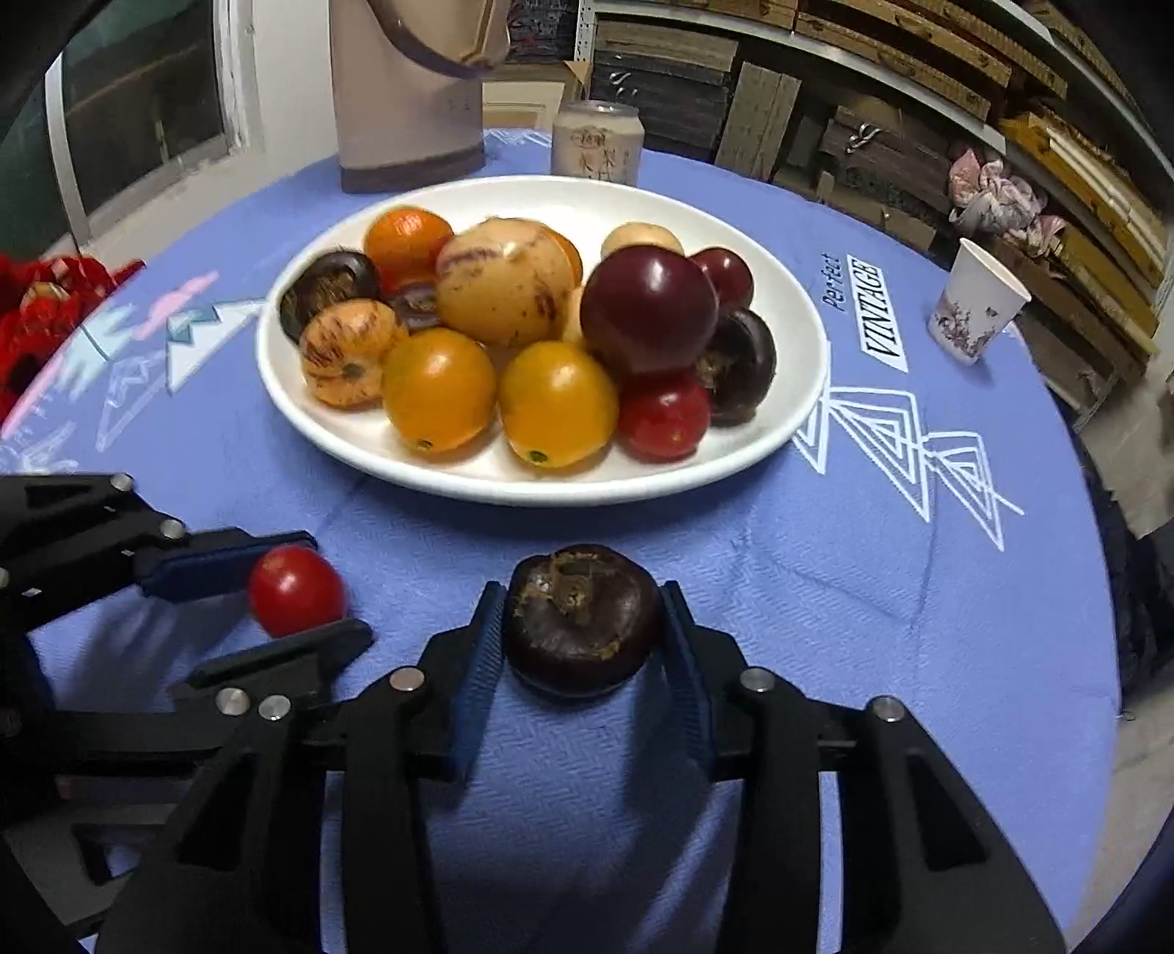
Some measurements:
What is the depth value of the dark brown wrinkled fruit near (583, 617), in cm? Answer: 10.5
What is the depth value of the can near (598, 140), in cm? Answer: 23.3
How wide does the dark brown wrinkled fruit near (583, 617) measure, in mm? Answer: 39
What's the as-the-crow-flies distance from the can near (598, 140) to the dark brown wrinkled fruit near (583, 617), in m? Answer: 0.287
